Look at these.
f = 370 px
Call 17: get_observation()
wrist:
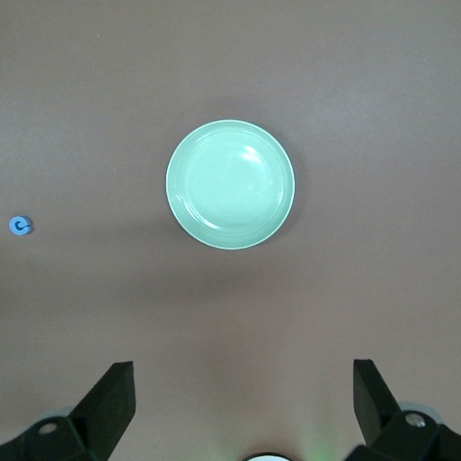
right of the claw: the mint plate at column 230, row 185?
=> no
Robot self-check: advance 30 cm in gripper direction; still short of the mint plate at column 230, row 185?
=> yes
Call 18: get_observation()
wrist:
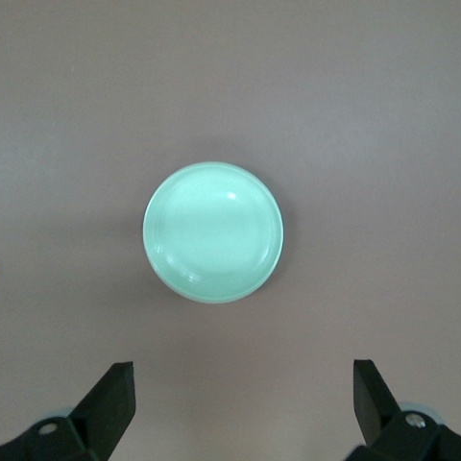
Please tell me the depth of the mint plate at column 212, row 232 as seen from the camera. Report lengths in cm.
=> I'd say 54.4 cm.
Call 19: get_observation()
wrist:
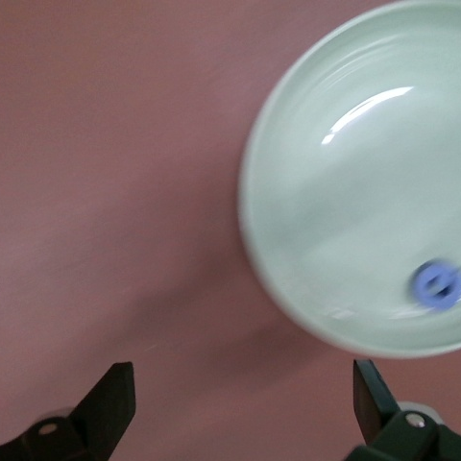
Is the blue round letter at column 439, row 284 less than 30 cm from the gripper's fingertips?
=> yes
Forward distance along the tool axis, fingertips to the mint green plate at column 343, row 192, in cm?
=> Roughly 7.0 cm ahead of the tips.
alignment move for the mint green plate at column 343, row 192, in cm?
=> Roughly 5.7 cm right and 7.6 cm up.
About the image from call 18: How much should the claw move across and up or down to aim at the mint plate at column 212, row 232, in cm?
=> Translate 6.7 cm left and 1.6 cm up.
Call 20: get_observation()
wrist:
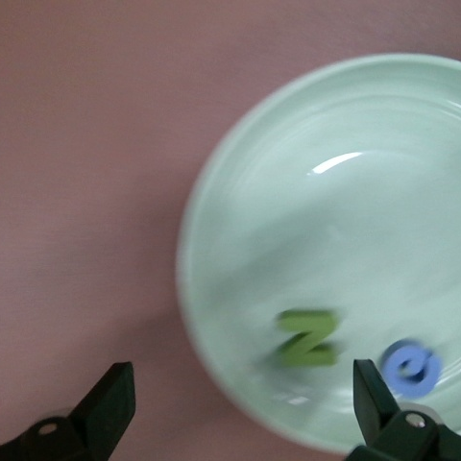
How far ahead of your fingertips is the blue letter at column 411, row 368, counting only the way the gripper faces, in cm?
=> 3.5 cm in the pointing direction.
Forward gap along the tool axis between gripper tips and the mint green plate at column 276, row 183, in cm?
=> Looks like 3.4 cm.
